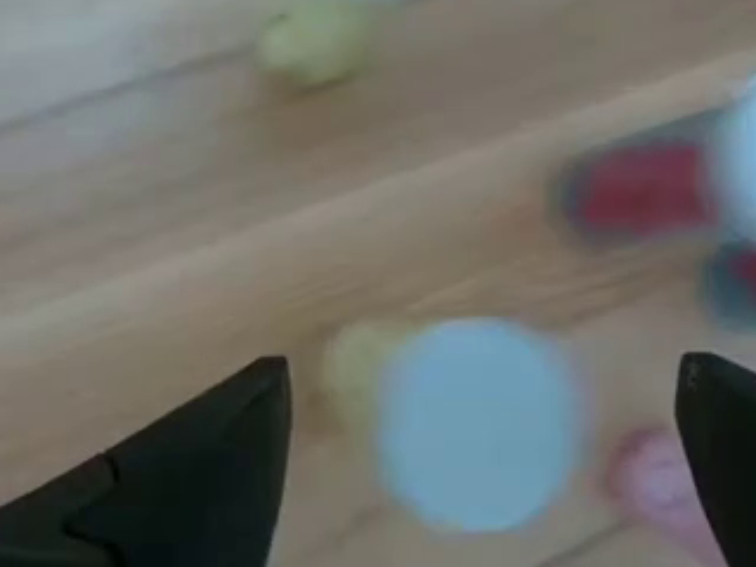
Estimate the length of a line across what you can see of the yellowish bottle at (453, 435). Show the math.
Actual span ≈ 2.5 cm
Endpoints: (453, 320), (453, 530)
Span in pixels = 530 - 320 = 210 px
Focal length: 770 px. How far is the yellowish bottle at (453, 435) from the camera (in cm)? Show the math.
Depth = focal length * actual span / span in pixels = 770 * 2.5 / 210 = 9.2 cm
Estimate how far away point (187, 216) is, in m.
0.146
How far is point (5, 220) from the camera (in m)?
0.137
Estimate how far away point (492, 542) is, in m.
0.162
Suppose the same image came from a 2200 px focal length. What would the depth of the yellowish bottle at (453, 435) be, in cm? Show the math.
Depth = focal length * actual span / span in pixels = 2200 * 2.5 / 210 = 26.2 cm
